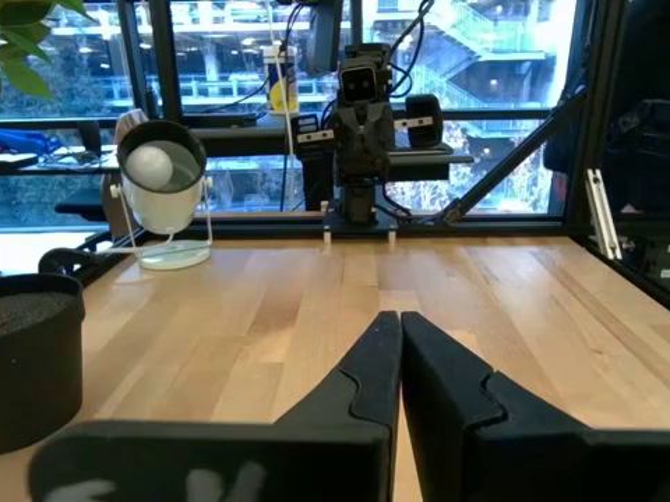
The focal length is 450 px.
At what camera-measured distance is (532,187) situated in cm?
81.5

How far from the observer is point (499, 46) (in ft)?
5.853

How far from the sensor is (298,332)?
476mm

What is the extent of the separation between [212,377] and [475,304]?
0.301 m

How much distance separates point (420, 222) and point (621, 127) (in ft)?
1.262

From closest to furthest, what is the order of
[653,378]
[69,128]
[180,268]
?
1. [653,378]
2. [180,268]
3. [69,128]

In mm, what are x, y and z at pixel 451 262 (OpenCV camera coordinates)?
(169, 17, 649)

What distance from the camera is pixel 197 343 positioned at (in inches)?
18.15

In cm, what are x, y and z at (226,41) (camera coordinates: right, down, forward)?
(-55.6, -108.2, 234.5)

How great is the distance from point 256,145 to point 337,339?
74.7 centimetres

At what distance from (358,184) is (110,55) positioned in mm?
2505

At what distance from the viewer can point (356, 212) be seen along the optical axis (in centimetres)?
76.0

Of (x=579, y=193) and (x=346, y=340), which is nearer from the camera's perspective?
(x=346, y=340)

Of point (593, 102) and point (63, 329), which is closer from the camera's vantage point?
point (63, 329)

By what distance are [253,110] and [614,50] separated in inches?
34.72

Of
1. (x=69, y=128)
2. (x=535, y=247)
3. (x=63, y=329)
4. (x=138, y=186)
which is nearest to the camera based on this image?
(x=63, y=329)

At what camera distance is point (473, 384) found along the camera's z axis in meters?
0.069

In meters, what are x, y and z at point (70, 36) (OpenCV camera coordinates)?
(-1.517, -1.230, 2.629)

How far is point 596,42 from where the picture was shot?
63.3cm

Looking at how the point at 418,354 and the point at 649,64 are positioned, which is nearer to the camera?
the point at 418,354

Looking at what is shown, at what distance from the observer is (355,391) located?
67 mm

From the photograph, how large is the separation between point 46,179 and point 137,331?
329.9cm

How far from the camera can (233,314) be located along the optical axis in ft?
1.700
